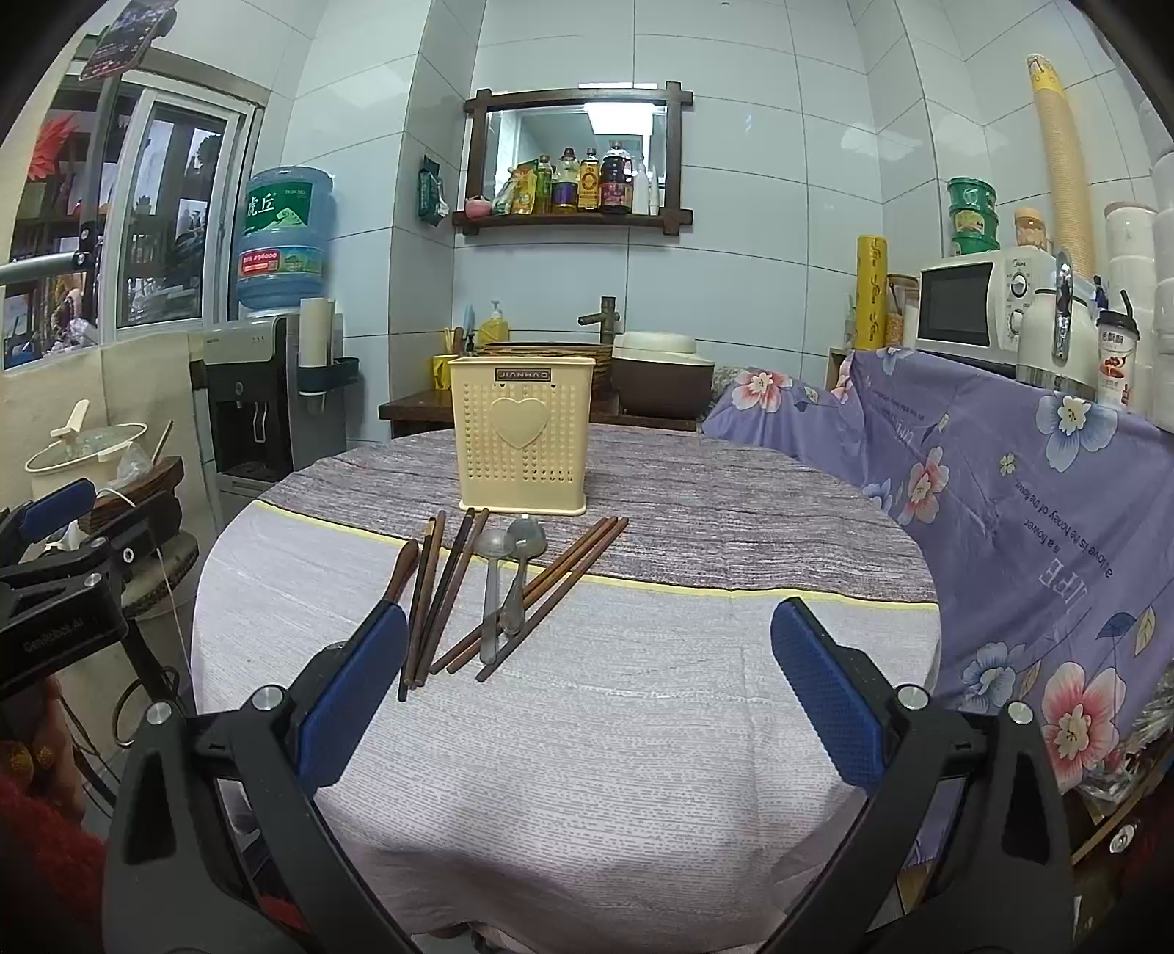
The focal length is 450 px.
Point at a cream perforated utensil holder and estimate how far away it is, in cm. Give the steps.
Pixel: (519, 409)
Edges: (456, 431), (586, 436)
Apparent size = √((586 - 456)² + (436 - 431)²) = 130 px
Real size ≈ 12.9 cm
Distance from the camera = focal length · real size / apparent size = 450 · 12.9 / 130 = 44.7 cm
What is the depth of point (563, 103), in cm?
114.6
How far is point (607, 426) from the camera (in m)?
0.84
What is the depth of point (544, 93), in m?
1.11
